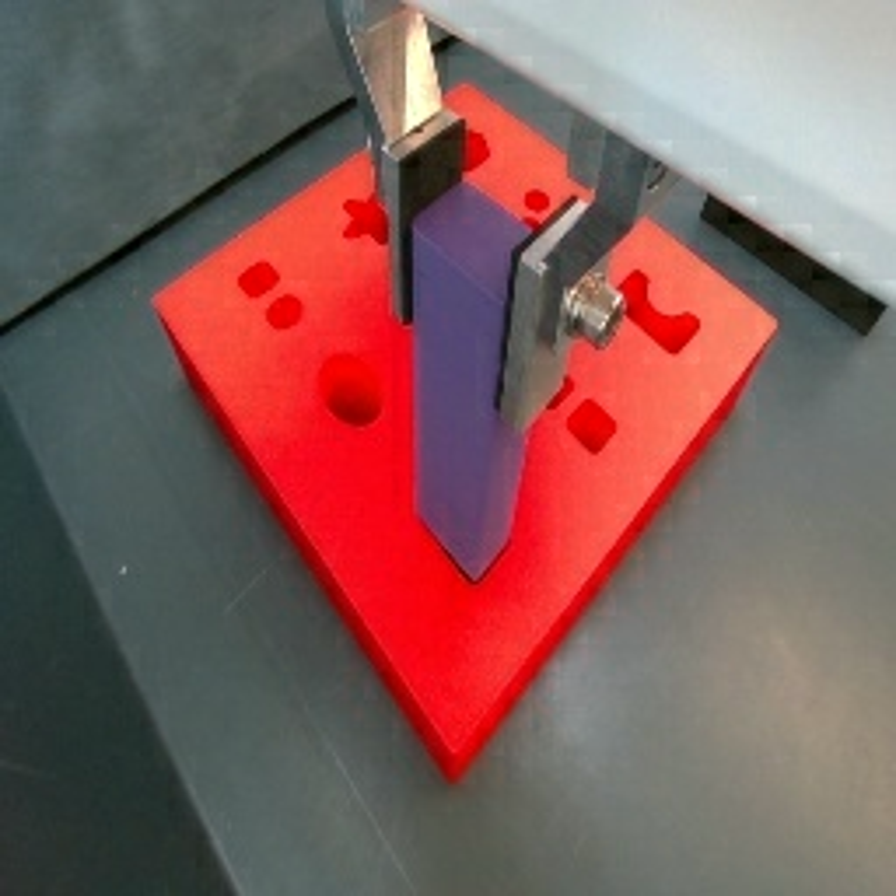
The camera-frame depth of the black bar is 33.2 centimeters.
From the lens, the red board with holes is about 26.9 centimeters away.
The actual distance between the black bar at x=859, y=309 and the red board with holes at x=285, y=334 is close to 33.9 centimeters.
